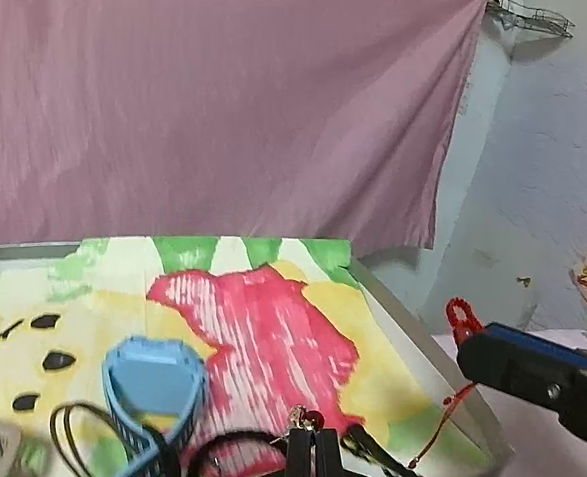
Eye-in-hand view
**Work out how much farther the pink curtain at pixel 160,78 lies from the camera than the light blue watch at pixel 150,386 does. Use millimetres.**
630 millimetres

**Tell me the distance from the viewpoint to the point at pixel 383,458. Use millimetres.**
188 millimetres

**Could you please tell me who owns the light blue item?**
I'm sorry, but I can't tell who owns it from the photo.

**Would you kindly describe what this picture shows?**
A light blue item and some dark curved items are in or near a tray with a colourful red, yellow and green base, with a dusty pink cloth hanging behind and a dark object with a red string on the right.

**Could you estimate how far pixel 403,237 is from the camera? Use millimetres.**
1235 millimetres

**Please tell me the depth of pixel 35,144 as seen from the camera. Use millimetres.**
724 millimetres

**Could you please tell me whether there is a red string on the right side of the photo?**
Yes, there is a red string on the right side.

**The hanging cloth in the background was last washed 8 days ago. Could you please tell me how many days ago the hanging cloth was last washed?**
The hanging cloth was last washed 8 days ago.

